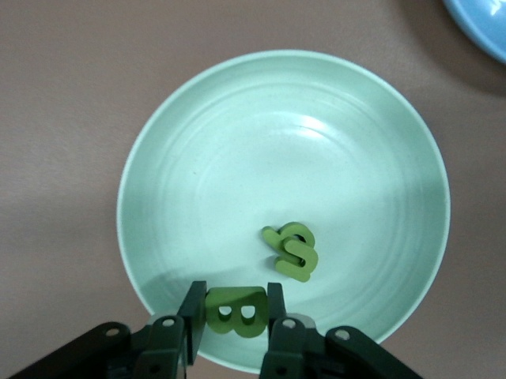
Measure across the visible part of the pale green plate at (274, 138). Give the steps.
Real span ≈ 19.2 cm
Edge pixels: (125, 168), (449, 210)
Span in the image = √((449 − 125)² + (210 − 168)²) = 327 px
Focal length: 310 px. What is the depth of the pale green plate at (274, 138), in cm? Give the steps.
Depth = focal length × real span / span in the image = 310 × 19.2 / 327 = 18.2 cm
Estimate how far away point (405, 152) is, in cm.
18.8
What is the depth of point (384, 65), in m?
0.200
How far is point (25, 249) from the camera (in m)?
0.211
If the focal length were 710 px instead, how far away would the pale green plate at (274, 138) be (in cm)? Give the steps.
Depth = focal length × real span / span in the image = 710 × 19.2 / 327 = 41.7 cm
